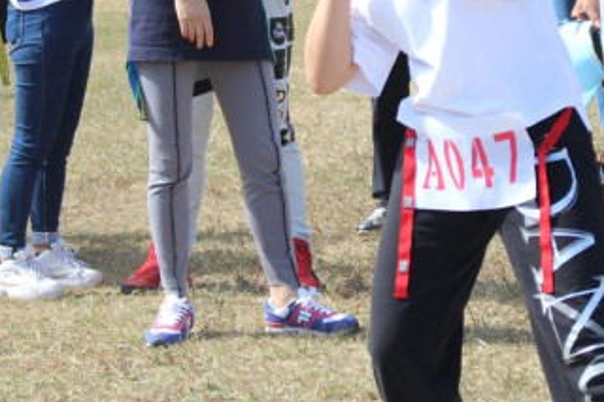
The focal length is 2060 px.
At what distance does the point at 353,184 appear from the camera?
917cm

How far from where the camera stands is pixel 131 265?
26.3 feet

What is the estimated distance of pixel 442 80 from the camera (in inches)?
164

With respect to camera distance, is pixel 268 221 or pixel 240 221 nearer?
pixel 268 221

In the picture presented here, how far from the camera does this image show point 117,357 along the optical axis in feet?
21.3

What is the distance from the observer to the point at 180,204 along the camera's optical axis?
661cm

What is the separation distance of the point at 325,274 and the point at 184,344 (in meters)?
1.04

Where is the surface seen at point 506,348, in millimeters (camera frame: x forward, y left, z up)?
(6290, -624, -450)

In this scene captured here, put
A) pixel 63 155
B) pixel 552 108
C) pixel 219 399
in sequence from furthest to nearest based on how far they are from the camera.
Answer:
pixel 63 155 → pixel 219 399 → pixel 552 108

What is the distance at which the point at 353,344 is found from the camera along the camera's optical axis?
6.45 meters

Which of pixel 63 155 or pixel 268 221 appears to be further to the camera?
pixel 63 155

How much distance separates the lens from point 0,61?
7658mm

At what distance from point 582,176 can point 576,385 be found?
1.39 ft

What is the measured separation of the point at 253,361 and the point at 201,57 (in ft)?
3.08

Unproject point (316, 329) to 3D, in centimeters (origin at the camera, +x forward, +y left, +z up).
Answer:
(659, -5, -41)

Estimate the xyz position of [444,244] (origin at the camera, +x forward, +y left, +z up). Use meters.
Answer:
(4.22, -0.29, -0.09)

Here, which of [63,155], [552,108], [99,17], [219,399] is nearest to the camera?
[552,108]

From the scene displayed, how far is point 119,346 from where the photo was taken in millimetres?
6613

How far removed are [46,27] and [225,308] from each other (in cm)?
118

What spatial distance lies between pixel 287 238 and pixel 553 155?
2.50 m

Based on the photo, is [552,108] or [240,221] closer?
[552,108]

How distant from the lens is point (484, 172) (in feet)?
13.7

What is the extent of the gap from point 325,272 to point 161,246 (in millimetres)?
1052
